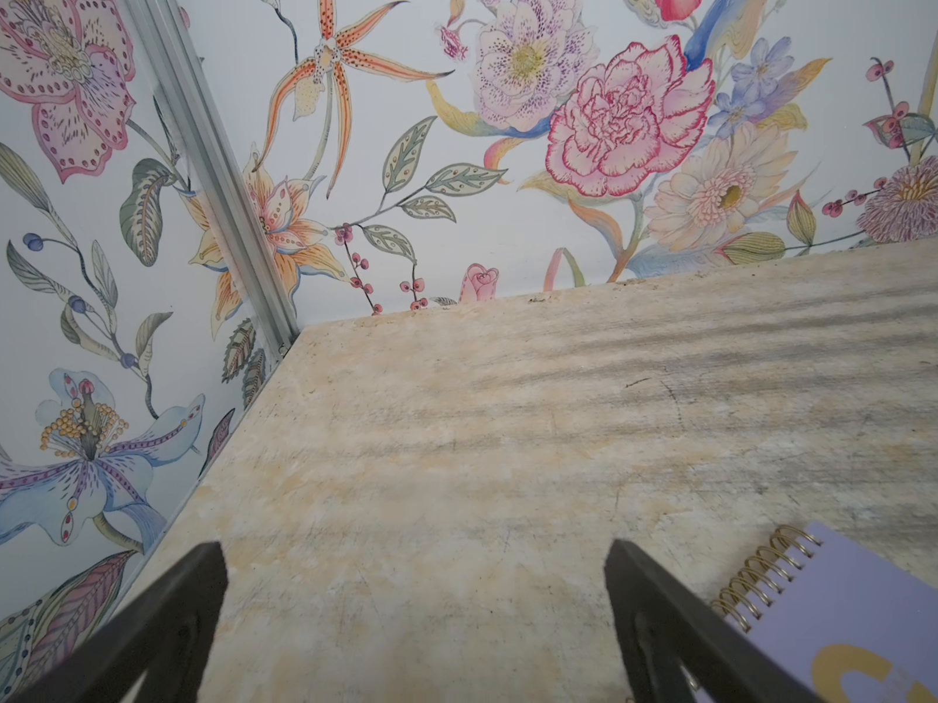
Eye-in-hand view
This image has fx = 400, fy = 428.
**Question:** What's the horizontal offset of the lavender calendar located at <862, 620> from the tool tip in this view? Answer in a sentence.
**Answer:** Relative to the jaws, the side-to-side position of the lavender calendar located at <862, 620> is 183 millimetres to the right.

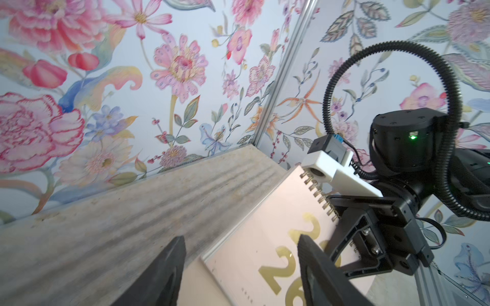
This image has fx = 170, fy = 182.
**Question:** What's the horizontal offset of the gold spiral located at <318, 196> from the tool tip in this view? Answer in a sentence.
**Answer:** Relative to the jaws, the side-to-side position of the gold spiral located at <318, 196> is 82 millimetres to the right.

